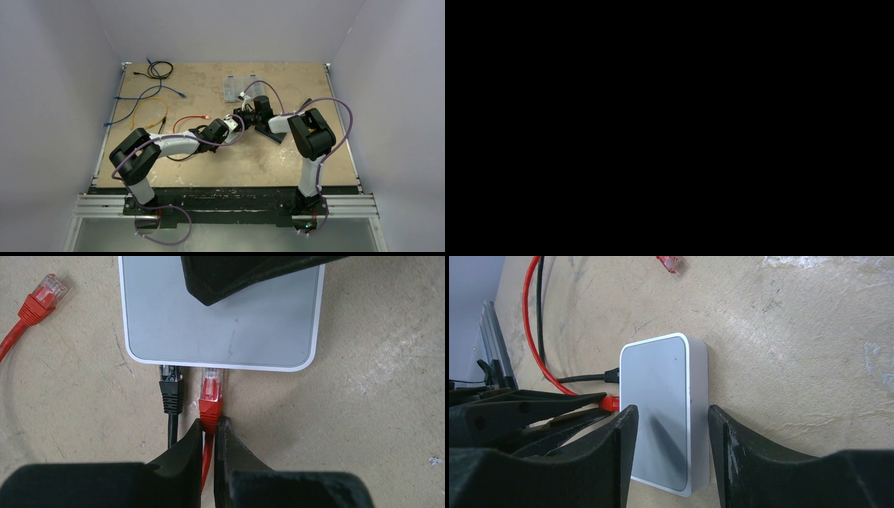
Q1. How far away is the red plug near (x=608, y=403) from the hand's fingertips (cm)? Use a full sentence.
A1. Distance from the claw tips to the red plug near (x=608, y=403) is estimated at 8.2 centimetres.

